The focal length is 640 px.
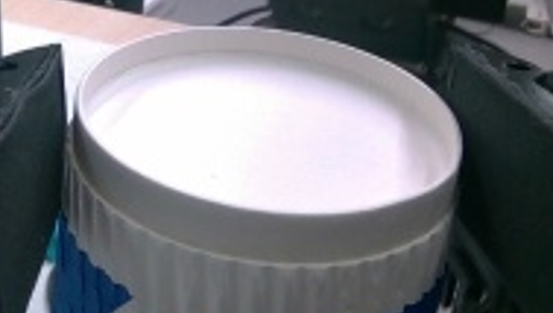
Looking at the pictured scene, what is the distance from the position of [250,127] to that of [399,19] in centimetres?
7.4

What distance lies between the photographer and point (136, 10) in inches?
78.70

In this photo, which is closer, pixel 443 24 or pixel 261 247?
pixel 261 247

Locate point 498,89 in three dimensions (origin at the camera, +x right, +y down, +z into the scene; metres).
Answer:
(0.032, -0.010, 0.095)

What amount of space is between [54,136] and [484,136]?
0.063m

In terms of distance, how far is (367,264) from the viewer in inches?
3.14

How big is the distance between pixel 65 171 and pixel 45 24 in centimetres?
48.1

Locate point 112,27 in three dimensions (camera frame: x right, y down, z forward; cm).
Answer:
(-14.7, -11.5, 55.0)

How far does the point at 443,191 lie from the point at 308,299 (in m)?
0.023

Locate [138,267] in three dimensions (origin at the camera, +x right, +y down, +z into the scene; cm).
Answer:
(-1.7, 1.4, 8.0)

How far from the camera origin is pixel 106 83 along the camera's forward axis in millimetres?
97

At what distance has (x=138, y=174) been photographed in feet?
0.256

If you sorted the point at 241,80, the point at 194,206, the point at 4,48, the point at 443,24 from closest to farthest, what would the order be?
the point at 194,206
the point at 241,80
the point at 443,24
the point at 4,48

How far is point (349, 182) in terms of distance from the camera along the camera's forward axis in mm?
89

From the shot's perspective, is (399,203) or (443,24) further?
(443,24)

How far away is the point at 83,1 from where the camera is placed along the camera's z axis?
1.918 m

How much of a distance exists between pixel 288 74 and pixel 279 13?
0.189ft

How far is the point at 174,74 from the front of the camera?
10.5cm

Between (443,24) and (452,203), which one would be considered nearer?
(452,203)

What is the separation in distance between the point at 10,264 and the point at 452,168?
0.193 ft

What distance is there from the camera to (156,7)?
2.248 m

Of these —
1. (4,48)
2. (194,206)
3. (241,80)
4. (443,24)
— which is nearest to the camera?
(194,206)

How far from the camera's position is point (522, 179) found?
0.089 m
